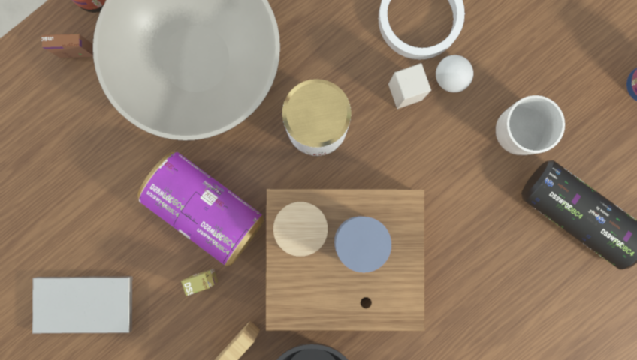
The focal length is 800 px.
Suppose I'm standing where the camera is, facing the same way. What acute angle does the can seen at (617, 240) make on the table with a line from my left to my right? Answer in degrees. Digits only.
36
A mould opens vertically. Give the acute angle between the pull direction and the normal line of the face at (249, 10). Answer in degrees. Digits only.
49
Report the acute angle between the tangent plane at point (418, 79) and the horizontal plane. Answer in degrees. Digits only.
0
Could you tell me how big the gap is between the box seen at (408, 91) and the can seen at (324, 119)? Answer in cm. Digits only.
5.7
